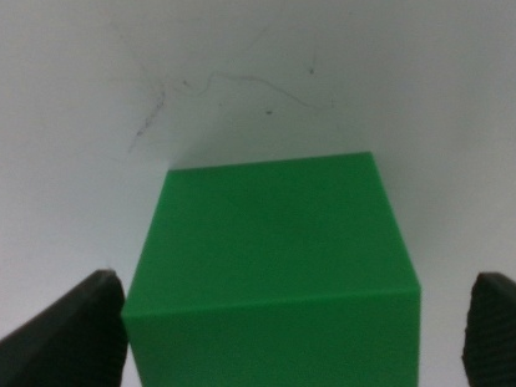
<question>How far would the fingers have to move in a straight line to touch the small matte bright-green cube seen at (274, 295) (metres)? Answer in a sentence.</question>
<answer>The small matte bright-green cube seen at (274, 295) sits 0.032 m from the gripper's fingertips.</answer>
